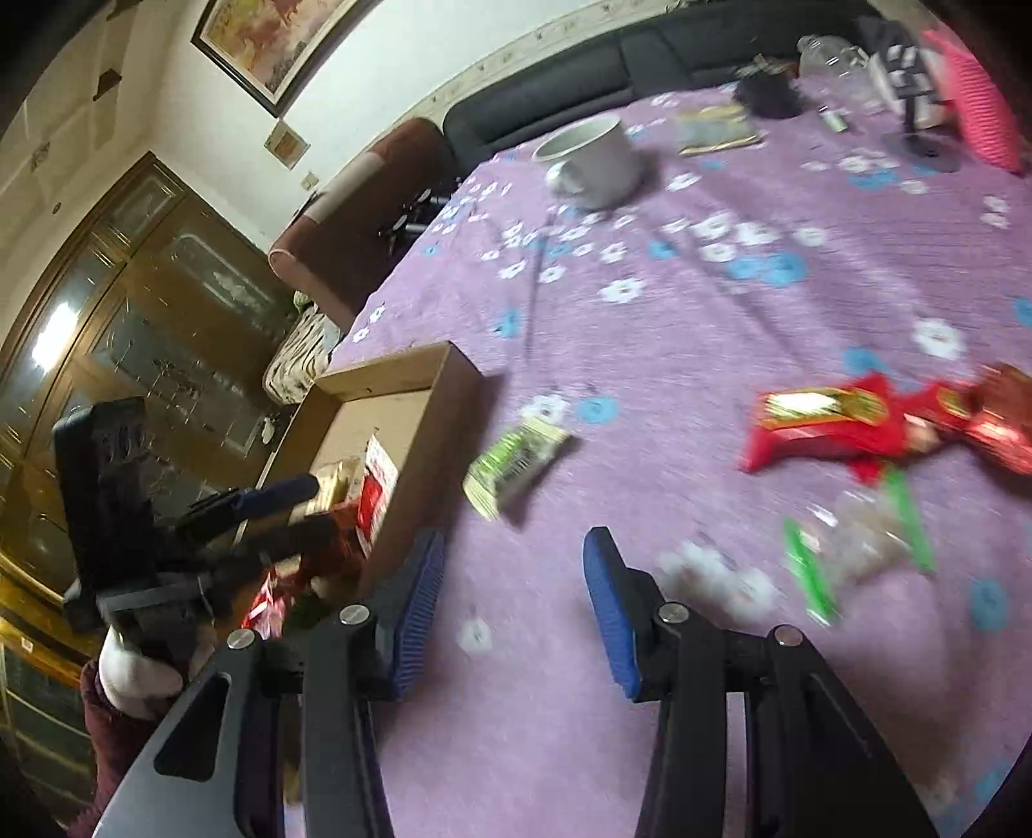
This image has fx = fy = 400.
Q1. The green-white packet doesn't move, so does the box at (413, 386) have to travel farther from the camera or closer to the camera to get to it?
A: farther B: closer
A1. B

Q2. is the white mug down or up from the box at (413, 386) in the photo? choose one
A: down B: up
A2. B

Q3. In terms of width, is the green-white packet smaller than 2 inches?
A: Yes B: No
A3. A

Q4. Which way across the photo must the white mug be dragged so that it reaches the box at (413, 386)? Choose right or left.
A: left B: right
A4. A

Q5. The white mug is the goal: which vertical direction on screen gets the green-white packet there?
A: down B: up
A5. B

